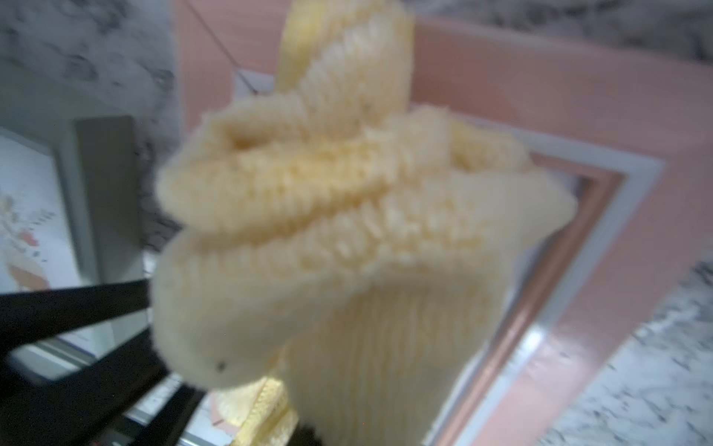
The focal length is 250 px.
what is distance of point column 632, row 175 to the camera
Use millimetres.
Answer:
The camera sees point column 632, row 175 at a depth of 72 millimetres.
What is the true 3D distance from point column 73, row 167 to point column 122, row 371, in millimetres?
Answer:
The distance of point column 73, row 167 from point column 122, row 371 is about 79 millimetres.
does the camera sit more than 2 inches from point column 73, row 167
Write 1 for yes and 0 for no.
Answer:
1
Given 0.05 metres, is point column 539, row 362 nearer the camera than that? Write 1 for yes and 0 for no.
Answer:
0
